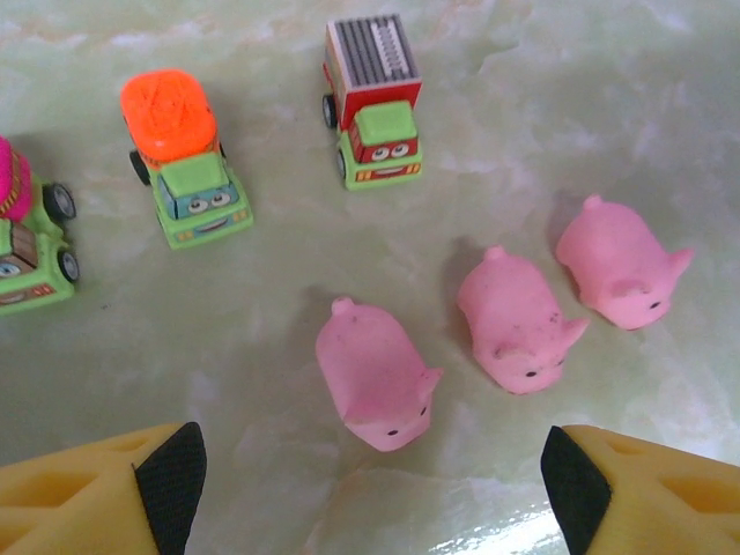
Query: If the image is given a quarter turn clockwise, would the magenta-topped truck at (23, 243) end up above or below the orange-topped truck at (185, 162)?
Result: above
Query: When passing the grey-topped truck at (372, 104) over to the magenta-topped truck at (23, 243), does the object travel leftward in the photo?
Result: yes
Query: Suppose the orange-topped truck at (185, 162) was accidentally set down in the grey-topped truck at (372, 104)'s spot. To return it, should it go left or right in this view?
Result: left
